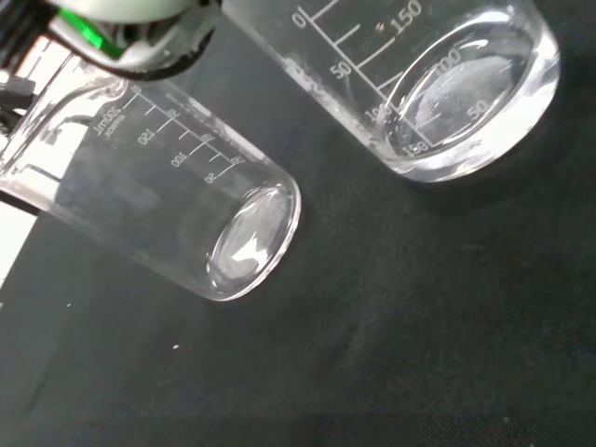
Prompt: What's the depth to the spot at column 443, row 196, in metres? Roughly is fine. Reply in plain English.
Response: The spot at column 443, row 196 lies at roughly 0.17 meters from the camera.

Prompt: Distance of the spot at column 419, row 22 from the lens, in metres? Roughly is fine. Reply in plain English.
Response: The spot at column 419, row 22 appears at a camera distance of 0.14 meters.

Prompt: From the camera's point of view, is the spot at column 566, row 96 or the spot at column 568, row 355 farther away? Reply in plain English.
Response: When the spot at column 568, row 355 and the spot at column 566, row 96 are compared by camera distance, the farther is the spot at column 566, row 96.

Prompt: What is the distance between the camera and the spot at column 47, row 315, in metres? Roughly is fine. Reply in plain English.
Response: The image puts the spot at column 47, row 315 at a depth of 0.39 meters.

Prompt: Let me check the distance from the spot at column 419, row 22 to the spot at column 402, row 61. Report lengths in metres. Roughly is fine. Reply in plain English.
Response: Going straight from the spot at column 419, row 22 to the spot at column 402, row 61 covers 0.01 meters.

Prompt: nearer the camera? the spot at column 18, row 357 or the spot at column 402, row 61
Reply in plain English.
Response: Measured from the camera, the closer of the spot at column 18, row 357 and the spot at column 402, row 61 is the spot at column 402, row 61.

